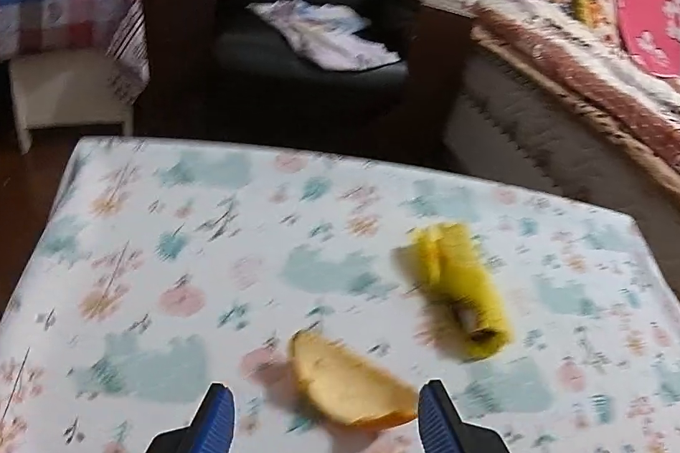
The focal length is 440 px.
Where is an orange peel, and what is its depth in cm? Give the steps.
Location: (351, 383)
Edge pixels: (288, 355), (404, 424)
Size in the image = sqrt((404 - 288)**2 + (424 - 355)**2) = 135 px
Physical size ~ 6.1 cm
Distance = focal length * physical size / size in the image = 440 * 6.1 / 135 = 19.9 cm
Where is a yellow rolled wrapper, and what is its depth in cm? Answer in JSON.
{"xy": [462, 290], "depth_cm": 24.5}
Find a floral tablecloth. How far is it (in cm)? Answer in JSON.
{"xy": [189, 297], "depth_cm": 22.8}
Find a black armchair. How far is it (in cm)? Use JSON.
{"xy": [304, 3], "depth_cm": 119.7}
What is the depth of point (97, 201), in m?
0.260
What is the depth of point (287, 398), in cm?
19.8
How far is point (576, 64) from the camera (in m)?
0.857
